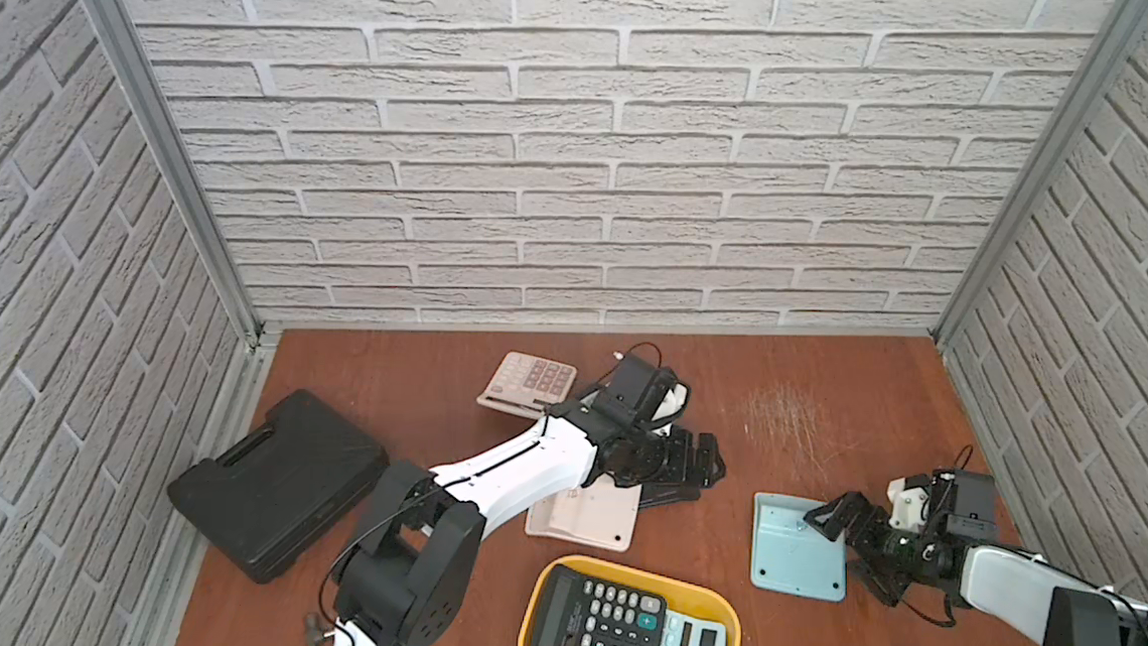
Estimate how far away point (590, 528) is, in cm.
96.7
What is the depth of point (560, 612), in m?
0.863
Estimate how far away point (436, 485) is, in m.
0.579
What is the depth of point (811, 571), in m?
0.946
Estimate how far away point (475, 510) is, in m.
0.568
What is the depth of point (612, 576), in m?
0.893
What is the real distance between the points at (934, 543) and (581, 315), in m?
0.692
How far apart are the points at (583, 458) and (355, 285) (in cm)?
67.2
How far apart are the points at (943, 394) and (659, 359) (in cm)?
60.2
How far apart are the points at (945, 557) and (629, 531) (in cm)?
38.5
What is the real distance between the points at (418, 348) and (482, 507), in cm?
70.1
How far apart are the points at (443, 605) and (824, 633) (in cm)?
56.3
